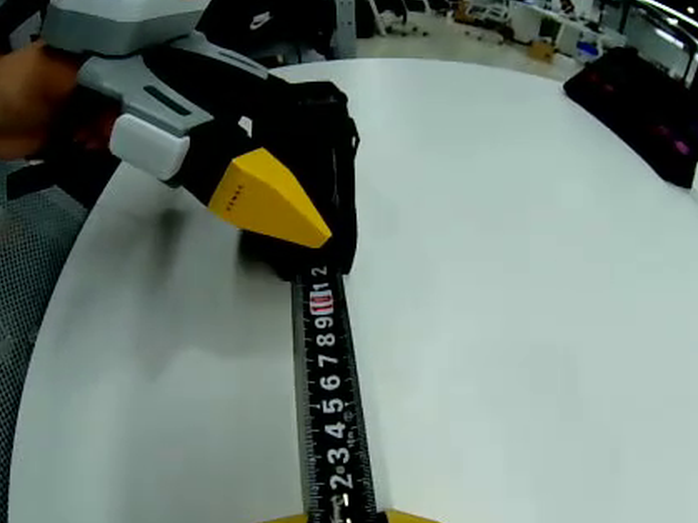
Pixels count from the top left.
Straight-line distance, the spot at pixel (100, 488) to the black blade @ (330, 413): 128 mm.
Looking through the camera, the spot at pixel (567, 415) is about 127 mm away.
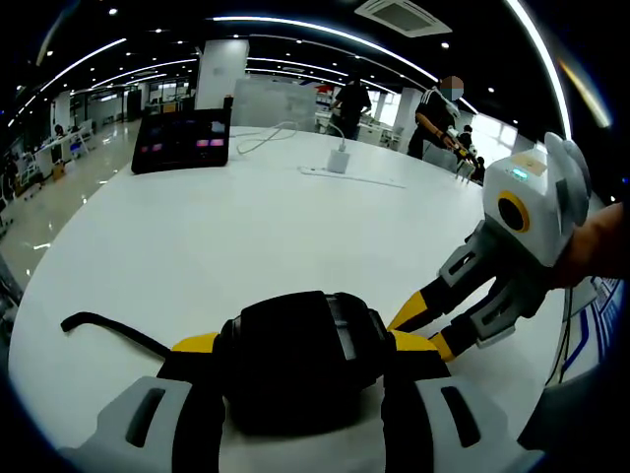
Straight-line distance, the spot at pixel (246, 87) to the spot at pixel (367, 168): 781 mm.
Looking through the camera, the spot at pixel (467, 314) is about 111 mm away.
